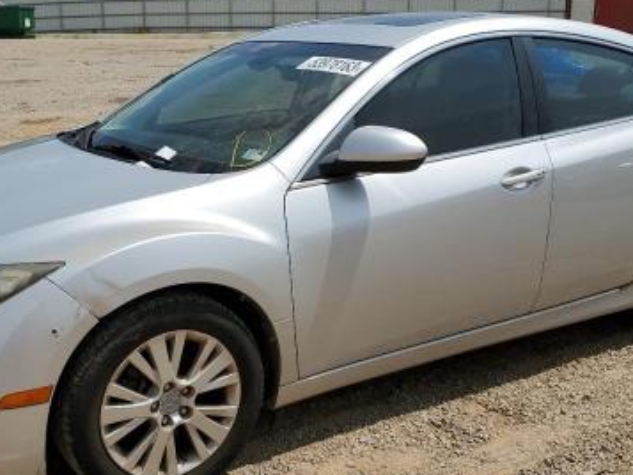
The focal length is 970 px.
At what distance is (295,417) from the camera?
4.06 meters

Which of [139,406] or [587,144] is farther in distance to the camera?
[587,144]

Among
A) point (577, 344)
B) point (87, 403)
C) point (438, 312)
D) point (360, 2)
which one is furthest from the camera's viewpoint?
point (360, 2)

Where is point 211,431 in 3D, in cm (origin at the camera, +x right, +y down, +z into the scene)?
(-37, 68, 335)

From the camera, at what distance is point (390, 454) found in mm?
3735

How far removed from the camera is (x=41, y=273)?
3.00m

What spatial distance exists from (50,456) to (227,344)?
2.30 feet

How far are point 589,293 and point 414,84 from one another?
134cm

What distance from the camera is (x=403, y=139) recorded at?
3561 mm

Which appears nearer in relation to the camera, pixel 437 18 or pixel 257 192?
pixel 257 192

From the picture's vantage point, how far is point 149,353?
10.4ft

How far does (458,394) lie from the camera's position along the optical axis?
4302 millimetres

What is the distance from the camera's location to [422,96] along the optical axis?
3.97 meters

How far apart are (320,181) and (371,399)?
114cm

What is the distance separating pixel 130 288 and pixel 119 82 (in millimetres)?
16250

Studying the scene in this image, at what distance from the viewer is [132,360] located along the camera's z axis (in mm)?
3137

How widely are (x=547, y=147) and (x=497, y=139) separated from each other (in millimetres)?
249

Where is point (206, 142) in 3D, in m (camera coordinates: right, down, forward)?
(-0.43, -0.37, 3.82)

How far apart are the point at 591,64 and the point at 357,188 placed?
159 centimetres

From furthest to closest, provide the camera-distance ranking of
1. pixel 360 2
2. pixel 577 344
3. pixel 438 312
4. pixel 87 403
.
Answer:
pixel 360 2, pixel 577 344, pixel 438 312, pixel 87 403

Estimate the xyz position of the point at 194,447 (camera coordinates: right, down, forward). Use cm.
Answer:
(-43, 73, 334)

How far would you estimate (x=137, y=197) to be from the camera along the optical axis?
3.32 metres

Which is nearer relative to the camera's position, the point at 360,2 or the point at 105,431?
the point at 105,431
